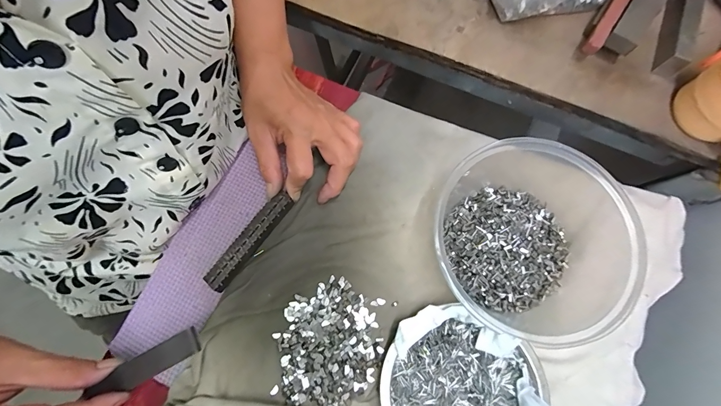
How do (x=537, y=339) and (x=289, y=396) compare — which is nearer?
(x=537, y=339)

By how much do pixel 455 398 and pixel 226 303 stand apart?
0.196 m

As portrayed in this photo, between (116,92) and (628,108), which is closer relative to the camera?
(116,92)

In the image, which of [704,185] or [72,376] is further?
[704,185]

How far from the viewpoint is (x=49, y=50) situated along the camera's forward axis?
0.468ft

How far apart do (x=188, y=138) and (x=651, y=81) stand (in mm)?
405

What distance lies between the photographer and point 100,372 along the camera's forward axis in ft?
0.757

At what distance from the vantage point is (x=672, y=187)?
0.346m

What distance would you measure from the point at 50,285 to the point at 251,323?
8.03 inches

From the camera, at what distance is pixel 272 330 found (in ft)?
0.889

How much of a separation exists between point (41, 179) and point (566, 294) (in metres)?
0.361

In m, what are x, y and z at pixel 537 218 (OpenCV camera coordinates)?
(0.151, 0.013, 0.282)

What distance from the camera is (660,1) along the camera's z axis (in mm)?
289

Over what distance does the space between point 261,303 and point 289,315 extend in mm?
25

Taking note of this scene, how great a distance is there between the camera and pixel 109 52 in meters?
0.158

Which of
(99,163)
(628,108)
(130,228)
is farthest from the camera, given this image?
(628,108)

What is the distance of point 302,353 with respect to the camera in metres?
0.262

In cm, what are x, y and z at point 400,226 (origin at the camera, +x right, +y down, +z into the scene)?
(3.6, 2.1, 29.7)

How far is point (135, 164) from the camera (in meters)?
0.217

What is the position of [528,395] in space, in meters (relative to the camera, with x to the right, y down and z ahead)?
(0.123, 0.141, 0.242)

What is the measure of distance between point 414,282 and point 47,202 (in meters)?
0.258

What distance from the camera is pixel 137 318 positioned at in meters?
0.276

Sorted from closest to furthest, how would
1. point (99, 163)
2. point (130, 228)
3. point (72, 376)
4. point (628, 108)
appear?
point (99, 163)
point (72, 376)
point (130, 228)
point (628, 108)
